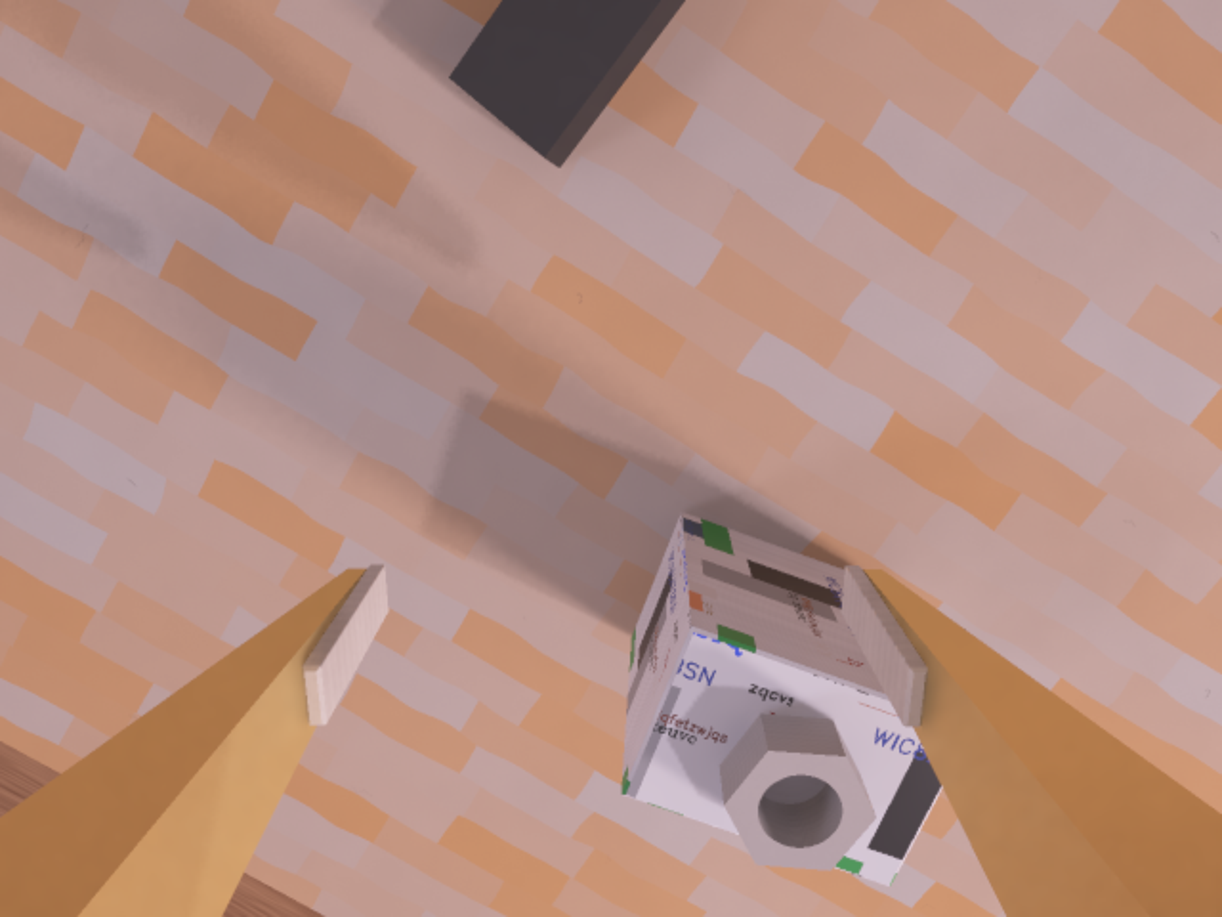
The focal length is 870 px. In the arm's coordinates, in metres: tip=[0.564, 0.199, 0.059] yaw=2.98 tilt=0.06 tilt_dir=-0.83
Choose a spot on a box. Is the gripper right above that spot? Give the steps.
Box: at (747, 661)
Spot straight below the gripper: (632, 439)
Offset right in the image ≈ 0.026 m
Offset up in the image ≈ -0.028 m
Image right, in the arm's axes = (cos(yaw), sin(yaw)) = (cos(2.98), sin(2.98)) = (-0.987, 0.161)
Image up, in the arm's axes = (-sin(yaw), cos(yaw)) = (-0.161, -0.987)
Move = offset right × image right + offset up × image up = 0.026 × (-0.987, 0.161) + (-0.028) × (-0.161, -0.987) = (-0.021, 0.032) m
New position = tip + move = (0.564, 0.199) + (-0.021, 0.032) = (0.543, 0.231) m
Distance to move = √((-0.021)² + 0.032²) = 0.038 m
Lined up (within 0.02 m)? 0.038 ≥ 0.02, so no
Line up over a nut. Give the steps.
Nut: at (802, 822)
Spot straight below the gripper: (632, 439)
Offset right in the image ≈ 0.037 m
Offset up in the image ≈ -0.061 m
Image right, in the arm's axes = (cos(yaw), sin(yaw)) = (cos(2.98), sin(2.98)) = (-0.987, 0.161)
Image up, in the arm's axes = (-sin(yaw), cos(yaw)) = (-0.161, -0.987)
Move = offset right × image right + offset up × image up = 0.037 × (-0.987, 0.161) + (-0.061) × (-0.161, -0.987) = (-0.027, 0.066) m
New position = tip + move = (0.564, 0.199) + (-0.027, 0.066) = (0.537, 0.265) m
Distance to move = √((-0.027)² + 0.066²) = 0.071 m
Lined up before the move (within 0.02 m)? 0.071 ≥ 0.02, so no
